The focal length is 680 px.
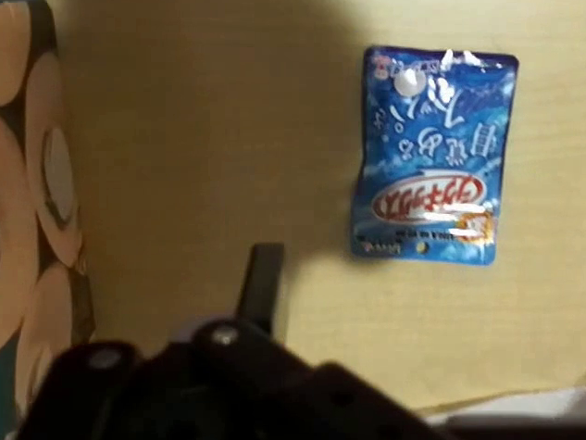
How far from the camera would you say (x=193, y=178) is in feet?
1.28

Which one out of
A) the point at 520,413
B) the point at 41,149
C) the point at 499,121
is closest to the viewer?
the point at 41,149

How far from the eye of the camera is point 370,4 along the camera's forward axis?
353 mm

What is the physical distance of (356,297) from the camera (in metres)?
0.41

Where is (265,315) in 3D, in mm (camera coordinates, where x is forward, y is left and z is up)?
(127, 5, -18)

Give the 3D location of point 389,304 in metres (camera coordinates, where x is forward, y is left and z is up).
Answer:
(0.417, -0.060, -0.052)

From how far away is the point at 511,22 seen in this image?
355 millimetres

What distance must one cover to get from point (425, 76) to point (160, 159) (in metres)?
0.15

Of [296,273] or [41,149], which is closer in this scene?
[41,149]

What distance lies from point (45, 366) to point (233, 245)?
0.393 feet

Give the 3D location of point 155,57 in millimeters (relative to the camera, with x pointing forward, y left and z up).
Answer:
(367, 73, 86)

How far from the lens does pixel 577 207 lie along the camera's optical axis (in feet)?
1.28

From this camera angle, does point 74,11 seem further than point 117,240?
No

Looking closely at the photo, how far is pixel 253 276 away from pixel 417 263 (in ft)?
0.92

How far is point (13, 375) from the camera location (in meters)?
0.31

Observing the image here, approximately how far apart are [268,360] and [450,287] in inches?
12.59

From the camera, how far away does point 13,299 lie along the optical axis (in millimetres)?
308

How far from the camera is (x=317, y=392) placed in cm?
9.3

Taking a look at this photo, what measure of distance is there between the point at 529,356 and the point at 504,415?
4.5 cm

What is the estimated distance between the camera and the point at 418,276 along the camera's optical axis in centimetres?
41.0

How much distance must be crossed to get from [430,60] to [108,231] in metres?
0.21

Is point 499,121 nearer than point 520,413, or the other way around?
point 499,121

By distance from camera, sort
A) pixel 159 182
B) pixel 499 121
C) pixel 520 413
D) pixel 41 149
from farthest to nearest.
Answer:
pixel 520 413 → pixel 159 182 → pixel 499 121 → pixel 41 149
